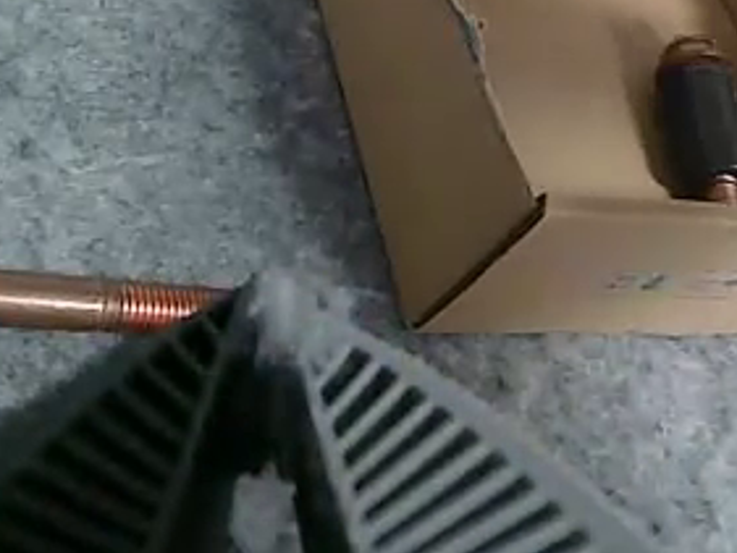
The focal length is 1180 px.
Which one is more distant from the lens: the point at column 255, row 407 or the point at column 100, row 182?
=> the point at column 100, row 182
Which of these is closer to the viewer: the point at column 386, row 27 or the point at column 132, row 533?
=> the point at column 132, row 533
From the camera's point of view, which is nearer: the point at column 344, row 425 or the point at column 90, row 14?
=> the point at column 344, row 425
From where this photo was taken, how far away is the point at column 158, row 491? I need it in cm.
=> 10.1 cm
